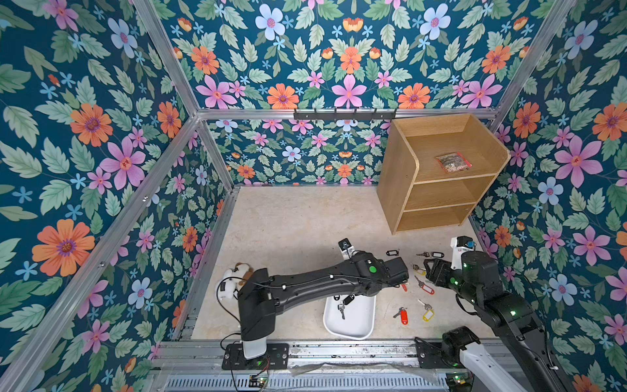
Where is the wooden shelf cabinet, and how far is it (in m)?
(430, 174), 0.818 m
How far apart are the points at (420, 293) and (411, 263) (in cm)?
12.1
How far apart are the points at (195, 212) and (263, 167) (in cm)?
36.7
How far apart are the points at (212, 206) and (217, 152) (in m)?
0.255
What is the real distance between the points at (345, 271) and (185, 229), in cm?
73.4
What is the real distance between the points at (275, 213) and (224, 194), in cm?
32.7
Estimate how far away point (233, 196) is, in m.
1.218
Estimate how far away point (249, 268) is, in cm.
92.9
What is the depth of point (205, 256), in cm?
103.8
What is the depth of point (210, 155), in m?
1.083
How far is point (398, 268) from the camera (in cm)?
57.3
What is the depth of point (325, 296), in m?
0.489
